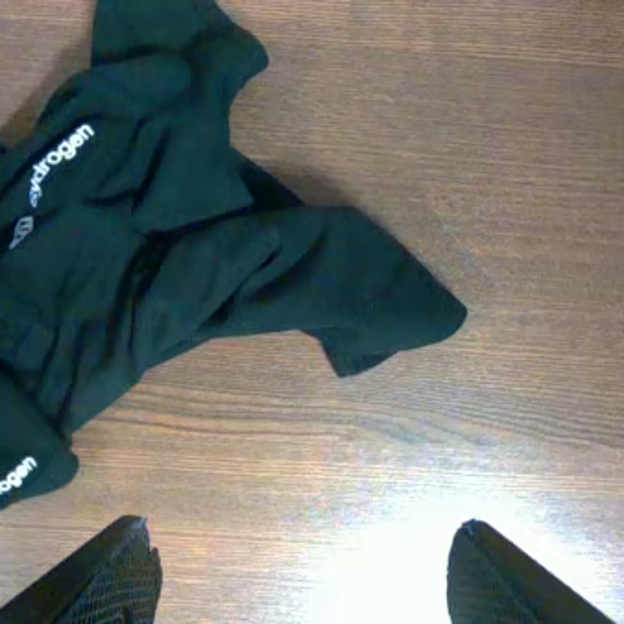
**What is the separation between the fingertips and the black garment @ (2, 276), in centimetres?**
33.0 cm away.

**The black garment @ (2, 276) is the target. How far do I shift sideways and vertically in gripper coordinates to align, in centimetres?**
It's 18.4 cm to the left and 4.9 cm down.

